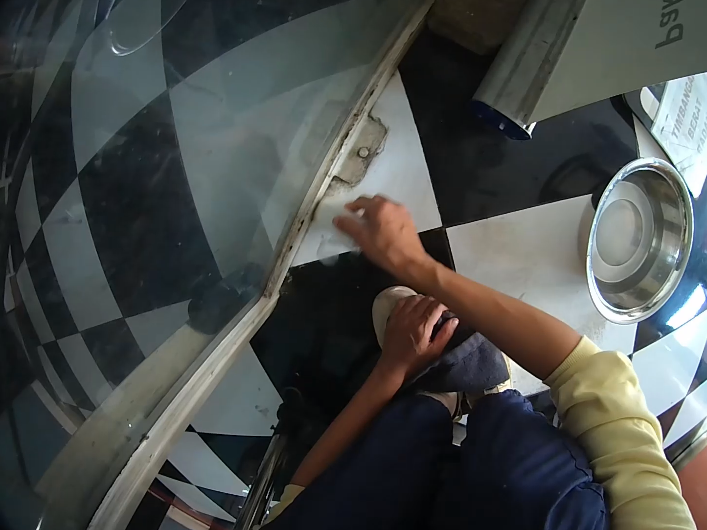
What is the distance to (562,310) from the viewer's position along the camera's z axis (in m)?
0.436

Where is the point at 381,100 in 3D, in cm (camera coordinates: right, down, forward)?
(3.5, -23.4, 38.3)

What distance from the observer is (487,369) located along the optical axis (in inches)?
14.66

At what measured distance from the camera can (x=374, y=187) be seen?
0.426 meters

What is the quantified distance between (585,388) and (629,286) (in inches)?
13.67

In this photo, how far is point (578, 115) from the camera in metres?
0.337

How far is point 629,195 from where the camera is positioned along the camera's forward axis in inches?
13.49

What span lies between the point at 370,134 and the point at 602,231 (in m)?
0.415

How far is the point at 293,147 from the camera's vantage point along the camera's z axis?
386 millimetres

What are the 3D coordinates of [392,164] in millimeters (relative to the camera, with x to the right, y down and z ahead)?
(54, -143, 413)

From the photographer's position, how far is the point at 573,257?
40.4 centimetres

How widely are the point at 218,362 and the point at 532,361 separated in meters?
0.341

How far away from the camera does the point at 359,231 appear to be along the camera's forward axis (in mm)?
354

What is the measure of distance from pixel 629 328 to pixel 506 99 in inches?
21.64

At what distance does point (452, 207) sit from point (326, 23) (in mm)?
338

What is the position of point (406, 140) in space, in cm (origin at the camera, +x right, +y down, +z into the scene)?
(7.3, -17.7, 39.8)

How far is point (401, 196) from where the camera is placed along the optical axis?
42.5 cm
